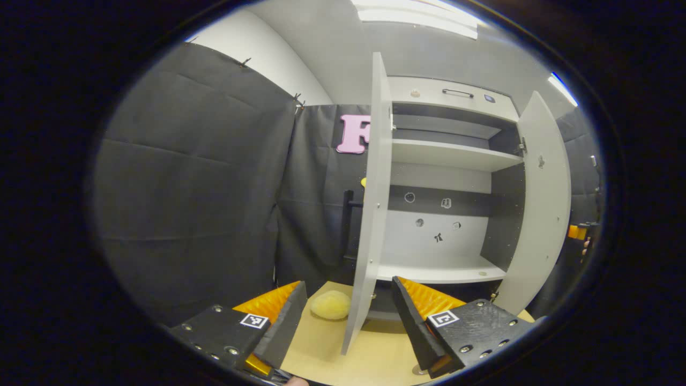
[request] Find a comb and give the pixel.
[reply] can't see any comb
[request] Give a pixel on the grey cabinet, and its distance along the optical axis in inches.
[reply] [450, 155], 19.6in
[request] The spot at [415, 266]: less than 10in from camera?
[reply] no
